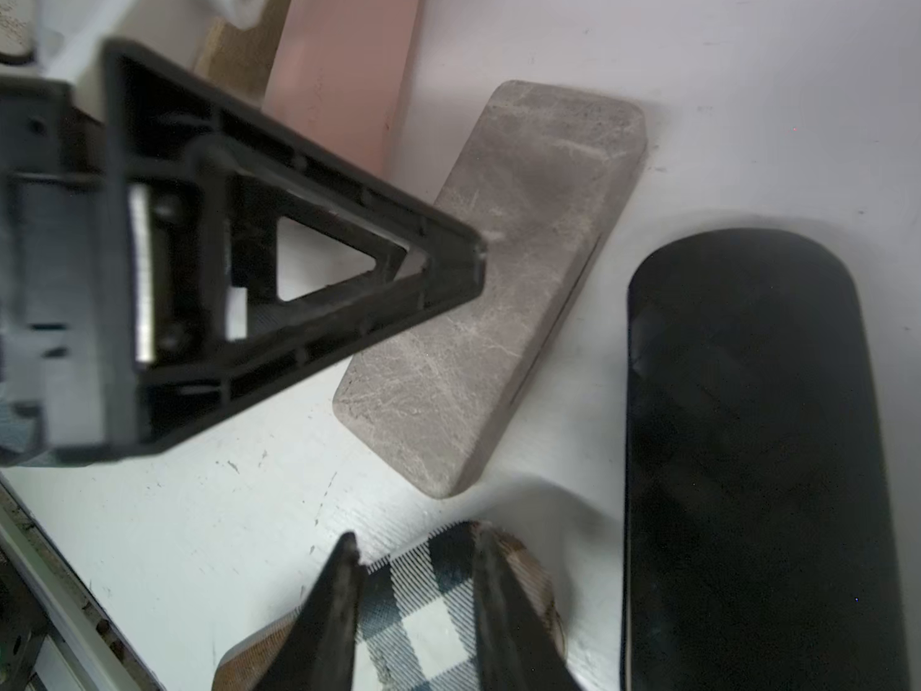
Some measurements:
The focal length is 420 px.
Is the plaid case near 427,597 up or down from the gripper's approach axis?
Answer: The gripper should go down.
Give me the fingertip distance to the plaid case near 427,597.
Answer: The gap is 5.9 centimetres.
